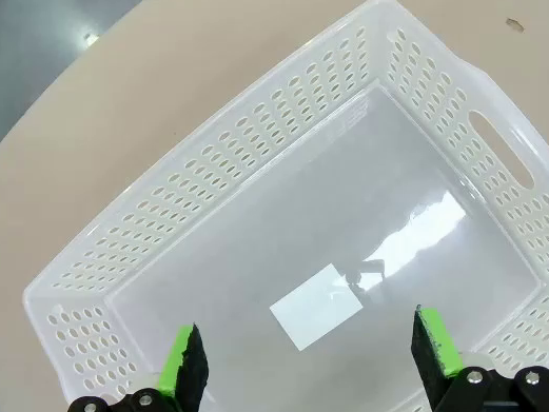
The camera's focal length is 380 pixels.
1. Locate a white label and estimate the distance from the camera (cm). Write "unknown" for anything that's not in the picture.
<315, 307>, 24 cm
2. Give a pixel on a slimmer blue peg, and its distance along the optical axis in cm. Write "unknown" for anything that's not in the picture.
unknown
